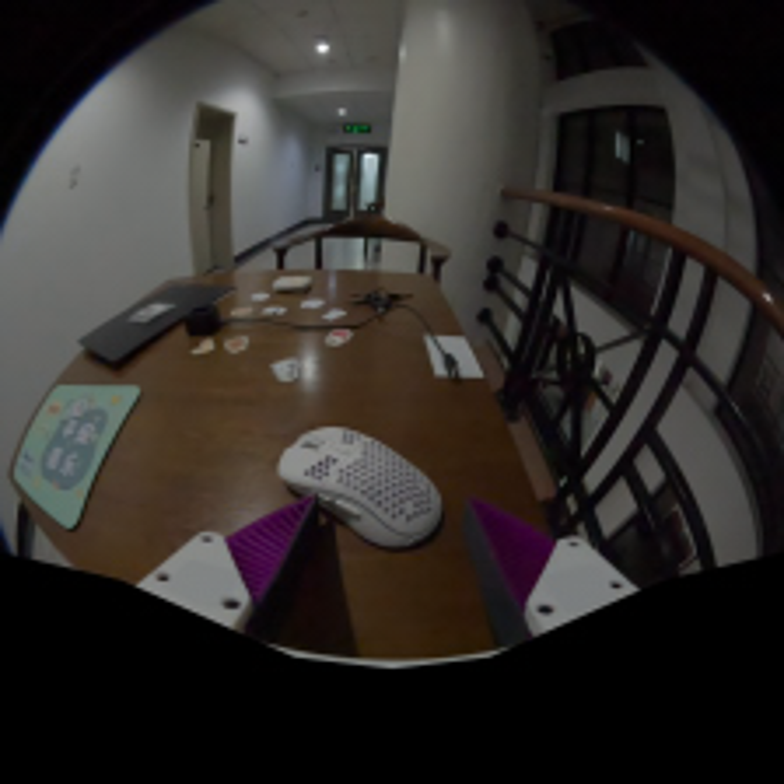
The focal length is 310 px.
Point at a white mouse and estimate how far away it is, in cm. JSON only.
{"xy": [355, 477], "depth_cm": 18.5}
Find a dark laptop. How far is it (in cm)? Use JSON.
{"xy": [138, 337], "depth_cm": 35.1}
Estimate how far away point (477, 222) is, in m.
1.262
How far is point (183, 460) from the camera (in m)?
0.216
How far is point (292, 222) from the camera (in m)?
5.058
